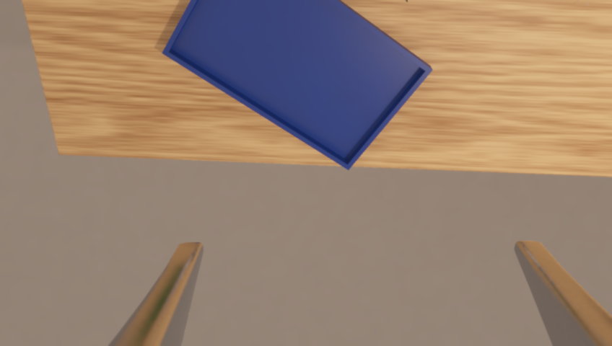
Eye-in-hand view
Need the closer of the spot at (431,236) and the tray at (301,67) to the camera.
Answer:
The tray at (301,67).
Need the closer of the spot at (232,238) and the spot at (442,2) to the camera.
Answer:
The spot at (442,2).
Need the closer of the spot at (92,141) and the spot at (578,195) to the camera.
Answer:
The spot at (92,141).
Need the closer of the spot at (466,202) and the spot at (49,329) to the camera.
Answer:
The spot at (466,202).
